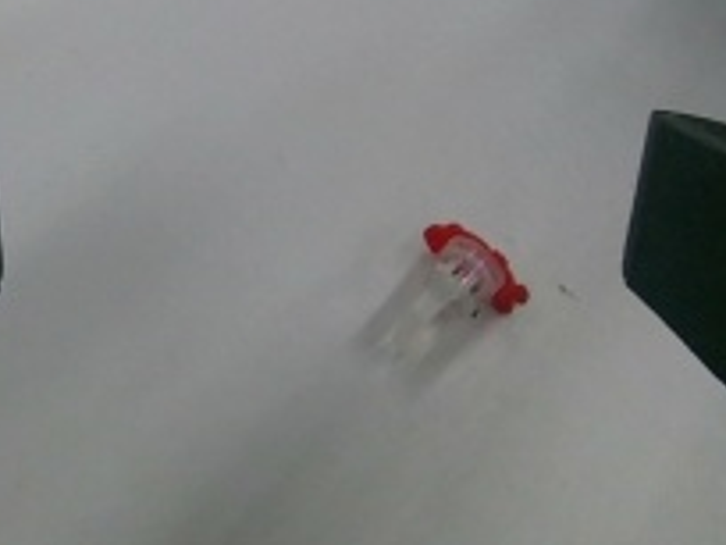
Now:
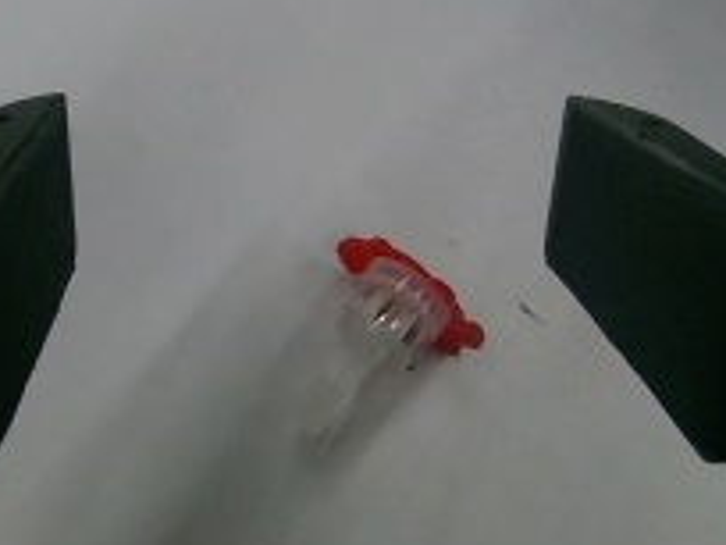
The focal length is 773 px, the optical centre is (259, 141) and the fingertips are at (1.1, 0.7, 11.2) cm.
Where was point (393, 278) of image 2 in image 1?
[464, 250]
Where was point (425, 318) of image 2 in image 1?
[486, 279]
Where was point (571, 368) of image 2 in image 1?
[594, 330]
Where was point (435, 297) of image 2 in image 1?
[494, 264]
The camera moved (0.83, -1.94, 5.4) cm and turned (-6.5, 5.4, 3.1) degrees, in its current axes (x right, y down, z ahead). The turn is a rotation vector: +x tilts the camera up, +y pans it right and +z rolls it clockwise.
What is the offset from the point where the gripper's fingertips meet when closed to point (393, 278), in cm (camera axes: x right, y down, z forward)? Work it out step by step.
Same point in image 1: (464, 250)
Lens distortion: small
Without the rotation = (464, 250) rotated by (6.5, -5.4, -3.1) degrees = (389, 151)
Disparity in y = 151 - 278 = -127 px
Pixels from centre = 151 - 141 = 10 px
Depth = (focal length · move down - pixels from centre · move ahead) / disparity = (773 · (-1.94) - 10 · 5.4) / (-127) = (-1499.62 - 54) / (-127) = -1553.62 / (-127) = 12.2 cm
Right of the camera = (x - centre x) · depth / focal length = (393 - 259) · 12.2 / 773 = 2.1 cm
Down from the camera = (y - centre y) · depth / focal length = (278 - 141) · 12.2 / 773 = 2.2 cm
From the fingertips = (right, down, depth) - fingertips = (2.1, 2.2, 12.2) - (1.1, 0.7, 11.2) = (1.0, 1.5, 1.0) cm
Between the fingers? maybe
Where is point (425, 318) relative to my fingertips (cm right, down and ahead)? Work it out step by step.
Same point in image 1: (486, 279)
Lens distortion: small
Without the rotation = (486, 279) rotated by (6.5, -5.4, -3.1) degrees = (411, 178)
Disparity in y = 178 - 318 = -140 px
Pixels from centre = 178 - 141 = 37 px
Depth = (focal length · move down - pixels from centre · move ahead) / disparity = (773 · (-1.94) - 37 · 5.4) / (-140) = (-1499.62 - 199.8) / (-140) = -1699.42 / (-140) = 12.1 cm
Right of the camera = (x - centre x) · depth / focal length = (425 - 259) · 12.1 / 773 = 2.6 cm
Down from the camera = (y - centre y) · depth / focal length = (318 - 141) · 12.1 / 773 = 2.8 cm
From the fingertips = (right, down, depth) - fingertips = (2.6, 2.8, 12.1) - (1.1, 0.7, 11.2) = (1.5, 2.1, 0.9) cm
Between the fingers? no
